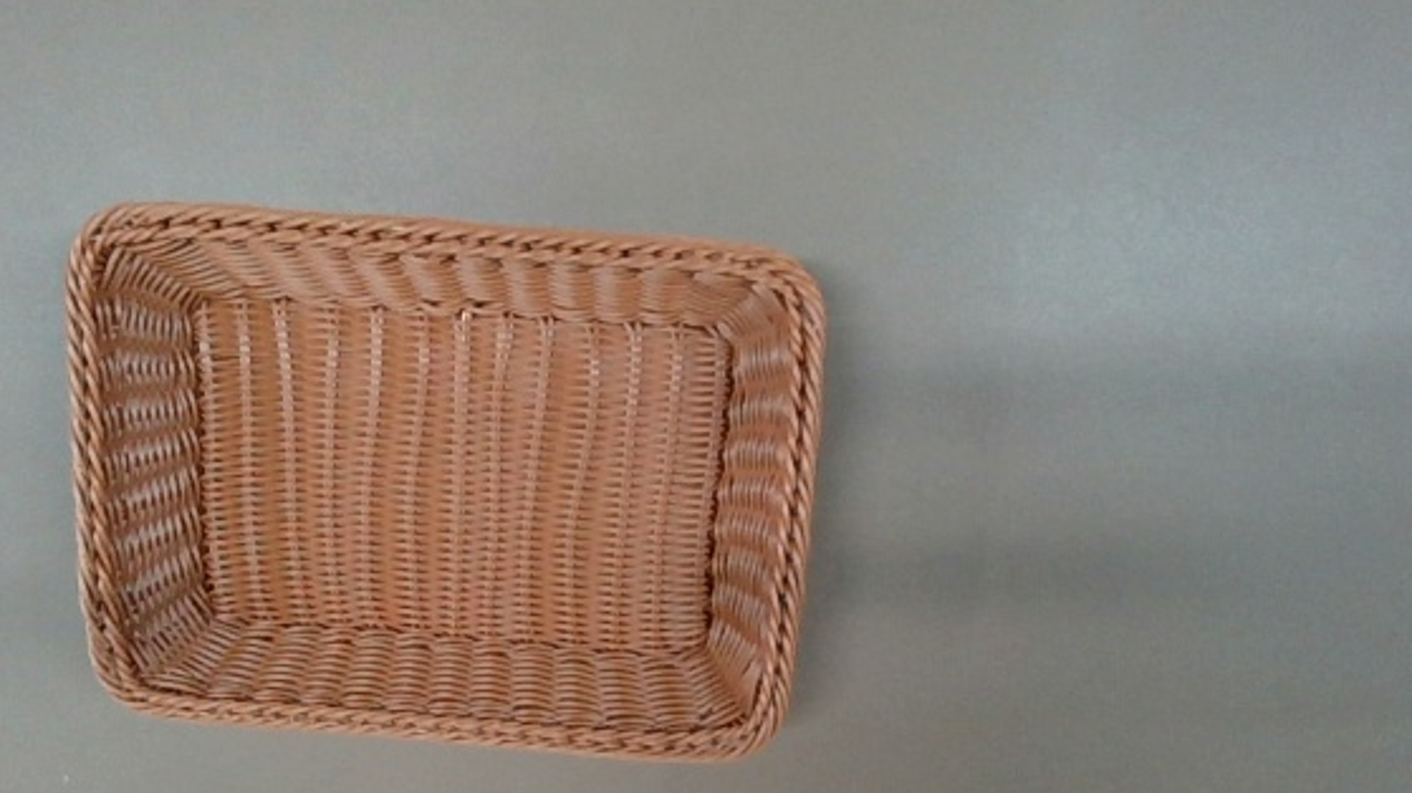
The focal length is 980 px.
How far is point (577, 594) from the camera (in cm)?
52.7
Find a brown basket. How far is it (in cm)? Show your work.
Position in the image: (428, 231)
Endpoints: (73, 453), (811, 509)
Apparent span = √((811 - 73)² + (509 - 453)²) = 740 px
Physical span ≈ 34.6 cm
Distance = focal length · physical span / apparent span = 980 · 34.6 / 740 = 45.8 cm
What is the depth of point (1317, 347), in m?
0.494
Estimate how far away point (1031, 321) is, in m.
0.495
